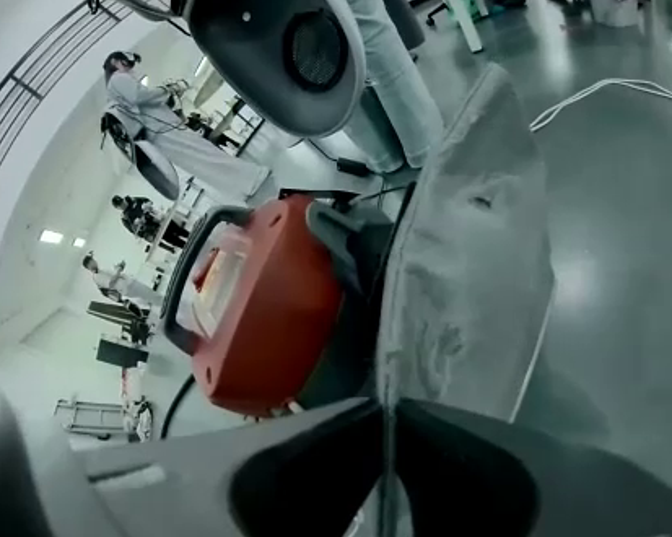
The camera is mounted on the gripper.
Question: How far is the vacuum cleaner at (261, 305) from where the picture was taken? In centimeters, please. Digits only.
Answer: 15.1

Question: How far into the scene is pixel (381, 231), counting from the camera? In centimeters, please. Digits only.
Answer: 17.4

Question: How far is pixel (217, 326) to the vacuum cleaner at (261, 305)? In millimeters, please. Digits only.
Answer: 53

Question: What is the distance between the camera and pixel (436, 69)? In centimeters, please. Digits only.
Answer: 101.8

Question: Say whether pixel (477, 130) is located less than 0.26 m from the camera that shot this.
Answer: yep

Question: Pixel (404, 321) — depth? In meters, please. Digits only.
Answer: 0.114

